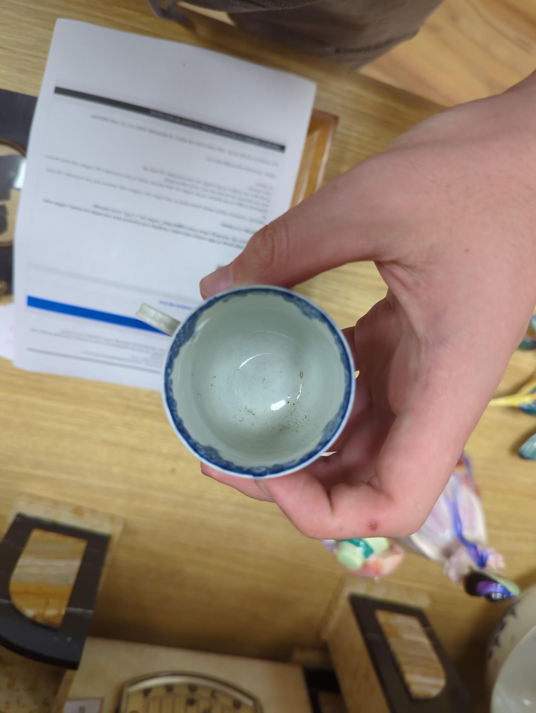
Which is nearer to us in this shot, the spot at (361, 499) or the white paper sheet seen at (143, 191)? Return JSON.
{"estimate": "spot at (361, 499)"}
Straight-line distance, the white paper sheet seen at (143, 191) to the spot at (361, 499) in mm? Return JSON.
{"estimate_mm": 279}
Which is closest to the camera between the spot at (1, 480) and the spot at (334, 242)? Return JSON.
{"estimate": "spot at (334, 242)"}
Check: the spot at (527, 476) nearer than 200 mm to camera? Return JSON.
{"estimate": false}
